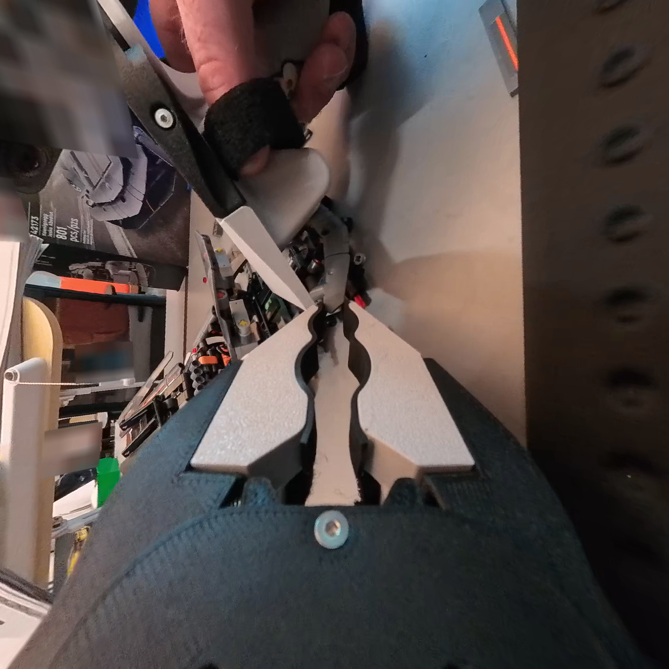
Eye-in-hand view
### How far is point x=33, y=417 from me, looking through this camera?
10 inches

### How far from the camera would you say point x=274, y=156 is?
5 inches

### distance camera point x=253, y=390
3 inches

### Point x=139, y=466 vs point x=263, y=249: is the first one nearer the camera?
yes

